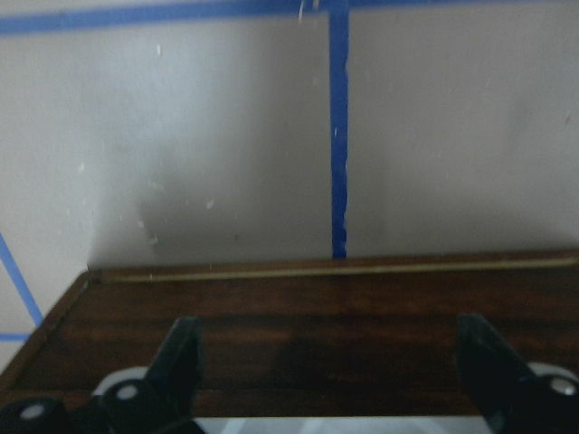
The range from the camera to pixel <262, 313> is 25.4 cm.
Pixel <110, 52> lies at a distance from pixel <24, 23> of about 4.5 cm.
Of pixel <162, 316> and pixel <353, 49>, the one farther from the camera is pixel <162, 316>.
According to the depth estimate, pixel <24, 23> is 22.0 cm from the camera.
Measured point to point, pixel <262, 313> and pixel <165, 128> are 12.3 cm apart.
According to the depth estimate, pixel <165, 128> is 24.7 cm from the camera.
